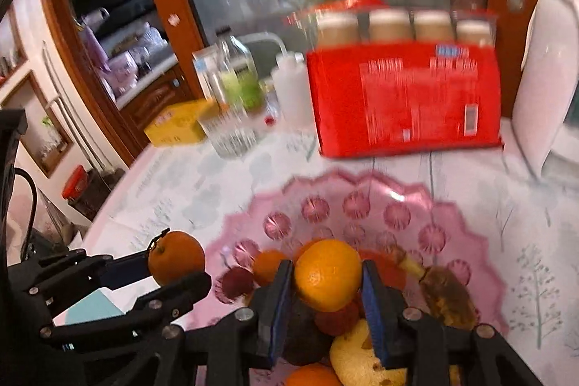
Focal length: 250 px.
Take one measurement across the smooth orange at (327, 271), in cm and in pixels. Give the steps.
Actual span ≈ 3.5 cm
Opposite edges: (327, 238), (329, 312)
Apparent span = sqrt((329 - 327)^2 + (312 - 238)^2) = 74 px
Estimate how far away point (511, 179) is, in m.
0.299
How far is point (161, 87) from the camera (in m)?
1.122
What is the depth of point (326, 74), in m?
0.282
